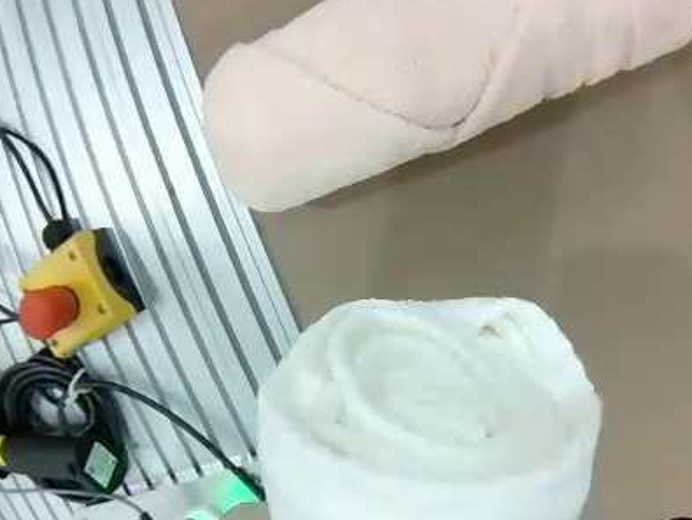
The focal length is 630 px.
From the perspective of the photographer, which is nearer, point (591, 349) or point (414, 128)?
point (414, 128)

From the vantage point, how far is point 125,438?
1.772ft

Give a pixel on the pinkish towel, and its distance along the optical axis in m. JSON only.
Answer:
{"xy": [458, 44], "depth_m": 0.239}

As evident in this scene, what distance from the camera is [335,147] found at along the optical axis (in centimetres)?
25.9

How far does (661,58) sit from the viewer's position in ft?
0.91

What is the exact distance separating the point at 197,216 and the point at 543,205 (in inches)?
11.45

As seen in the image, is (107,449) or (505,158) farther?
(107,449)

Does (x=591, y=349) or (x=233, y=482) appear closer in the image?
(x=591, y=349)

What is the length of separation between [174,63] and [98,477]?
348 millimetres

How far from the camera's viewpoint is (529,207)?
0.999 feet

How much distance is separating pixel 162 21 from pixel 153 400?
1.044 ft

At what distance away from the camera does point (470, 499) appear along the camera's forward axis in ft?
0.26

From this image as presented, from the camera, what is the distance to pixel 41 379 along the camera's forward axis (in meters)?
0.53

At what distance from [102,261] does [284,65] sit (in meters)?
0.30

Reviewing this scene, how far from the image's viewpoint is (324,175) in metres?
0.27

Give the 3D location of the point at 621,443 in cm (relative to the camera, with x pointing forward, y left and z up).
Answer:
(31.1, -14.8, -9.9)

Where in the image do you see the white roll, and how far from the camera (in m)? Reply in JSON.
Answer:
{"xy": [431, 464], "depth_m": 0.081}

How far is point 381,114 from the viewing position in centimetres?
25.1

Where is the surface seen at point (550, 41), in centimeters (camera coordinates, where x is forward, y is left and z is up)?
(23.3, -7.9, 8.8)
